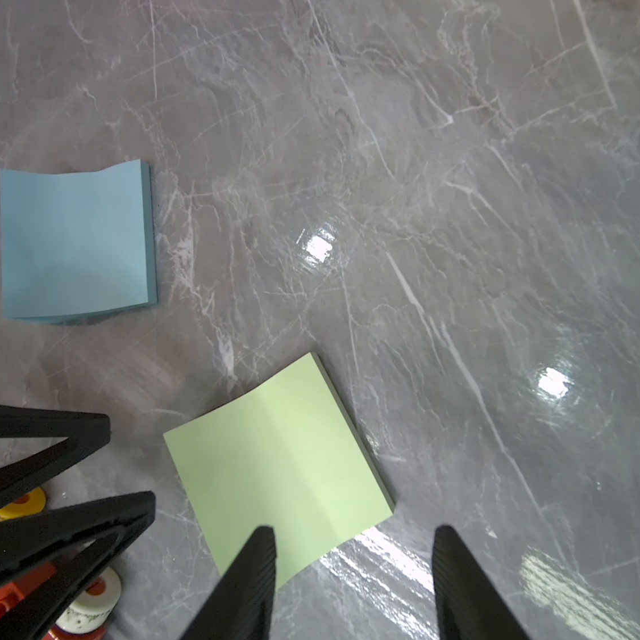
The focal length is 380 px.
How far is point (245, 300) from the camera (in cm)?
19.9
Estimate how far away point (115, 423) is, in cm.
21.1
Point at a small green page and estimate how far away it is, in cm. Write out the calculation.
Pixel: (273, 462)
Endpoints: (198, 521), (357, 435)
Size in the image = √((357 − 198)² + (521 − 435)²) = 181 px
Physical size ≈ 8.5 cm
Distance = focal length × physical size ÷ size in the image = 380 × 8.5 ÷ 181 = 17.8 cm
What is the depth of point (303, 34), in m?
0.204
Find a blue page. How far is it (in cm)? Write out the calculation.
Pixel: (77, 219)
Endpoints: (71, 173), (81, 316)
Size in the image = √((81 − 71)² + (316 − 173)²) = 143 px
Physical size ≈ 7.7 cm
Distance = focal length × physical size ÷ size in the image = 380 × 7.7 ÷ 143 = 20.5 cm
